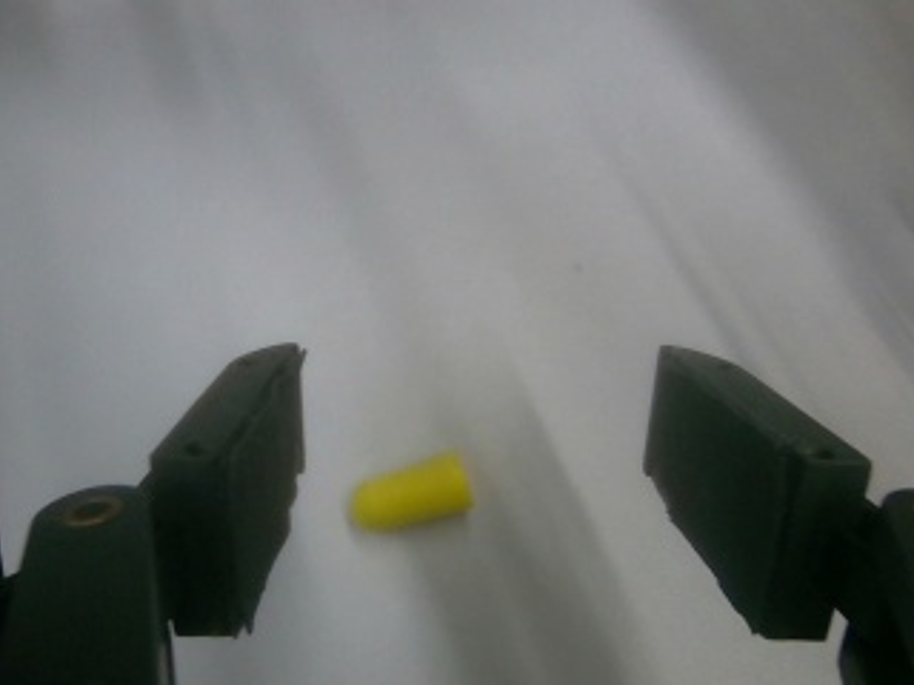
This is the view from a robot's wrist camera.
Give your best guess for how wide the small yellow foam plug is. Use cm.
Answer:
1.1cm
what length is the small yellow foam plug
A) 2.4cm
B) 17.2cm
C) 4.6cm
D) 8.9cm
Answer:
A)
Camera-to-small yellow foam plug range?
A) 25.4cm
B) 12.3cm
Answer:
B)
